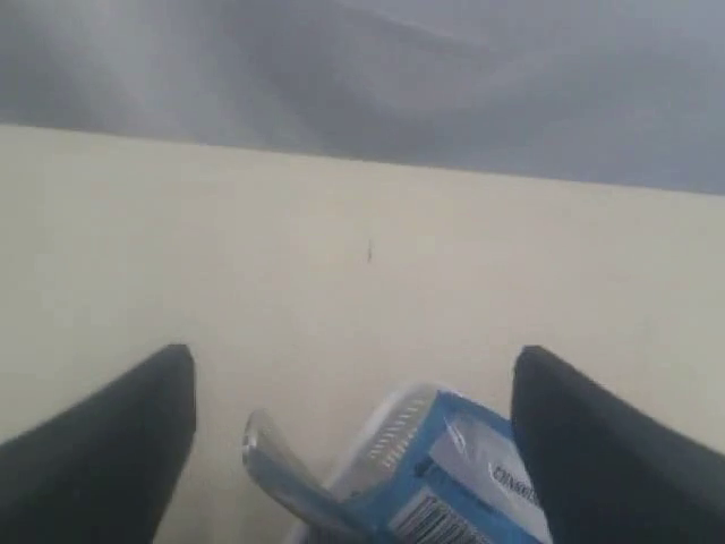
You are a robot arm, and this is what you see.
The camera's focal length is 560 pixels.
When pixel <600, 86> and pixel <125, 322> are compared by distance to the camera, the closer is pixel <125, 322>.
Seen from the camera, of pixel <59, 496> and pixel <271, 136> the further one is pixel <271, 136>.
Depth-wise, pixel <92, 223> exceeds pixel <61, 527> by 23.0 centimeters.
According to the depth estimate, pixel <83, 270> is 28.2 centimeters from the camera.
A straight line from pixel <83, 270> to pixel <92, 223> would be 2.9 centimeters long.
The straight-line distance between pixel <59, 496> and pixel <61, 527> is 0.4 centimeters.
